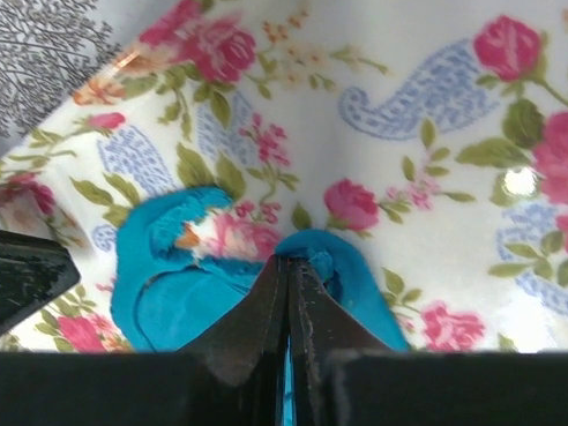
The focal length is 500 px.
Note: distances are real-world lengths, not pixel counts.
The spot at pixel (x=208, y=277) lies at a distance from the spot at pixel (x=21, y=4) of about 0.098 m.
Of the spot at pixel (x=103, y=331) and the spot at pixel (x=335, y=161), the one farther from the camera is the spot at pixel (x=103, y=331).
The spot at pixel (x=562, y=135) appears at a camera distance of 0.109 m.
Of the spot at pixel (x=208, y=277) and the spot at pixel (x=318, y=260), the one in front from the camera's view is the spot at pixel (x=318, y=260).
